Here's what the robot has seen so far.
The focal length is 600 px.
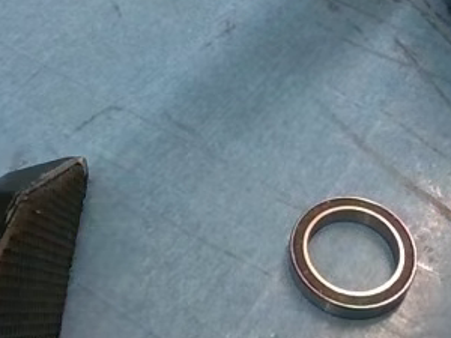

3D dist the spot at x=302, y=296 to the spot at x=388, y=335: 0.014 m.
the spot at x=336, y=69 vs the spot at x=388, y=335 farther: The spot at x=336, y=69.
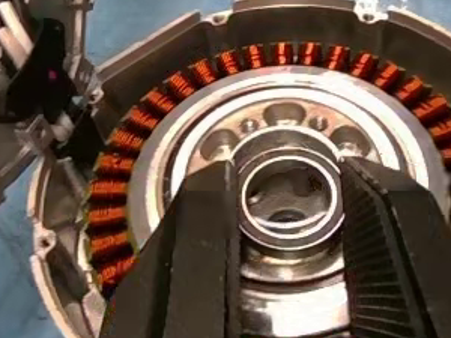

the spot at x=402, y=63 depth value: 0.128 m.
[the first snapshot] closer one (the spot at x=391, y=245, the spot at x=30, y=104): The spot at x=391, y=245.
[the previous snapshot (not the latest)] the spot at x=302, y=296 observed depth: 0.097 m.
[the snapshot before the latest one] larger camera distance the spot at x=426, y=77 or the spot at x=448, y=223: The spot at x=426, y=77.
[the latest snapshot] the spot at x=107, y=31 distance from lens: 0.188 m.
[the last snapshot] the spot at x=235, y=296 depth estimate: 0.072 m.
